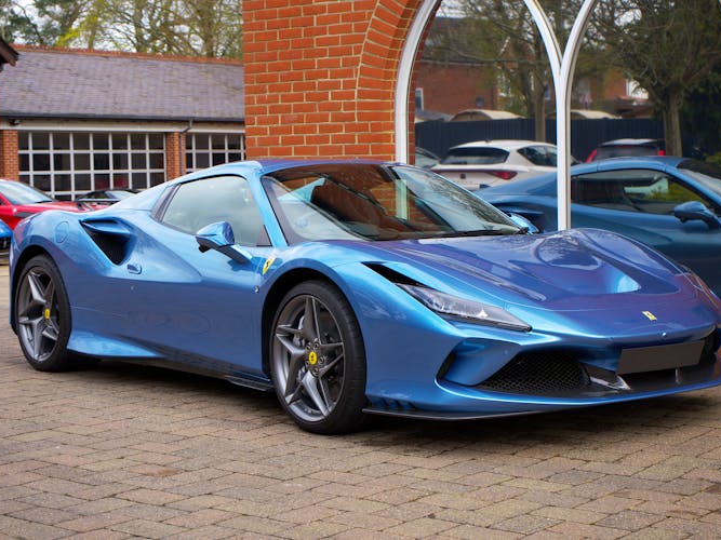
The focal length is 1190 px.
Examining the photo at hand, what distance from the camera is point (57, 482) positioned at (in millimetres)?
4806

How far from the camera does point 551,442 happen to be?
5315mm

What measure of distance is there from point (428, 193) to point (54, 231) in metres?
2.50

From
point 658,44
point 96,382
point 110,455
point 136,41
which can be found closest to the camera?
point 110,455

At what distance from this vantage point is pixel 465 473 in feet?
15.8

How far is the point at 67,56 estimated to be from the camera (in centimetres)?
3879

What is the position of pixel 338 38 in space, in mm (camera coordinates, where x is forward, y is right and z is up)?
(10110, -183, 1963)

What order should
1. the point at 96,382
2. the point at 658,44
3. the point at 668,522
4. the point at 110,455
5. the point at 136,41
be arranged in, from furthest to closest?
the point at 136,41 → the point at 658,44 → the point at 96,382 → the point at 110,455 → the point at 668,522

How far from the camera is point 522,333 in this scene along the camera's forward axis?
4.97m

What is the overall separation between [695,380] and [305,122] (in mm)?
5654

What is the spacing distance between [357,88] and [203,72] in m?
32.4

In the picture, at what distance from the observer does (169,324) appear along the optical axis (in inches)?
256

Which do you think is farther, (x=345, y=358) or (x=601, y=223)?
(x=601, y=223)

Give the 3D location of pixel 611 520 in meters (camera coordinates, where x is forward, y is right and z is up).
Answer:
(4.07, 0.85, -0.85)

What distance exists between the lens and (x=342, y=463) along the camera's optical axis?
16.5ft

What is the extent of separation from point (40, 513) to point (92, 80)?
3444cm

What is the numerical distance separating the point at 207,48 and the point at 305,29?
140 feet

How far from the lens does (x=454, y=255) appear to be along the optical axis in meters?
5.57

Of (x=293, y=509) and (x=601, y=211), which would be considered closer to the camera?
(x=293, y=509)

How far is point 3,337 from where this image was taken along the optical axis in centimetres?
949

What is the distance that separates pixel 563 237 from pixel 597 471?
68.8 inches

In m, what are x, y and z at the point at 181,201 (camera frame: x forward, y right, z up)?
(6.85, -1.03, 0.39)

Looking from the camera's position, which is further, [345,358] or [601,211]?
[601,211]
